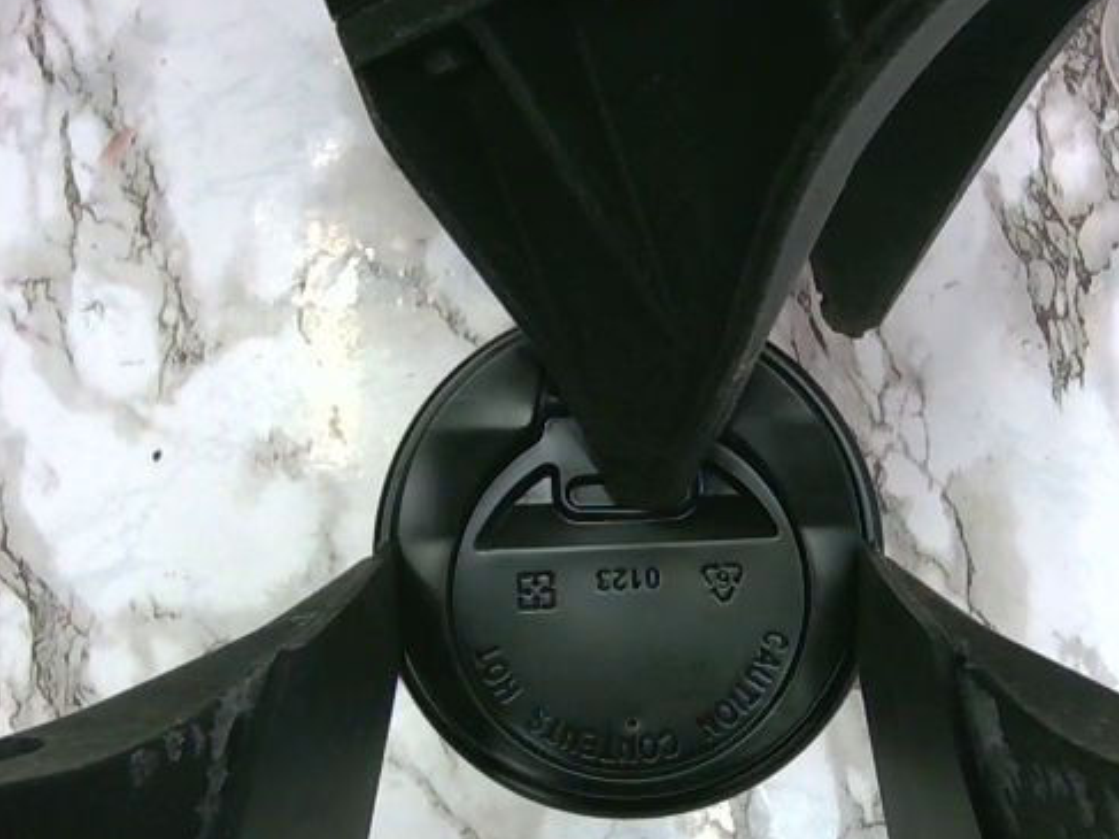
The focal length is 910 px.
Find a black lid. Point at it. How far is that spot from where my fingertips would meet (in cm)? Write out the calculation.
Where the fingertips would meet: at (628, 584), depth ≈ 14.9 cm
Black lid: at (621, 660), depth ≈ 14.5 cm
Ahead = object depth - fingertip depth = 14.5 - 14.9 = -0.4 cm
Right of the fingertips ≈ -0.1 cm
Down from the fingertips ≈ 1.2 cm
Total distance = √(ahead² + right² + down²) = √((-0.4)² + (-0.1)² + 1.2²) = 1.3 cm
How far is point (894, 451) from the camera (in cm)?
27.4
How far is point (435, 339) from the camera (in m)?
0.270
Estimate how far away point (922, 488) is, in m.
0.274
